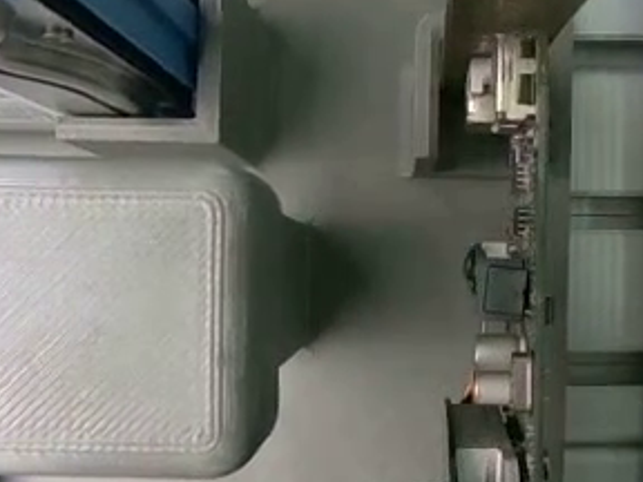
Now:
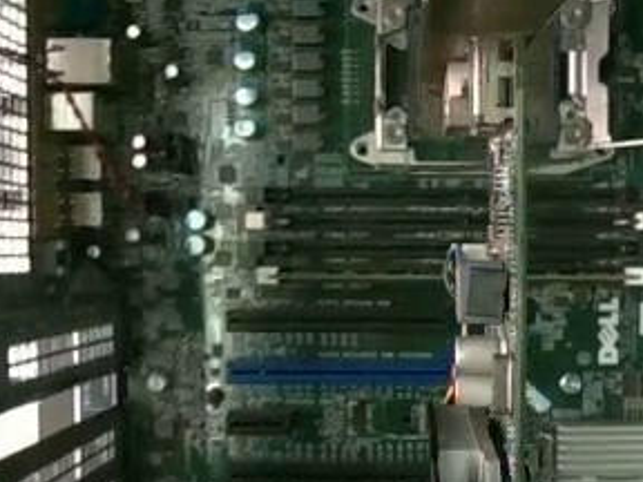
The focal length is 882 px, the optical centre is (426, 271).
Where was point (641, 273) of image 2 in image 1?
out of view
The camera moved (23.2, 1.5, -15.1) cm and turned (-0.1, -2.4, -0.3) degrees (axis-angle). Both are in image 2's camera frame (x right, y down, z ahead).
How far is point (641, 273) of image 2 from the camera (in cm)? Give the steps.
Match in image 1: out of view, so can't triangulate
Estimated depth ≈ 32.8 cm
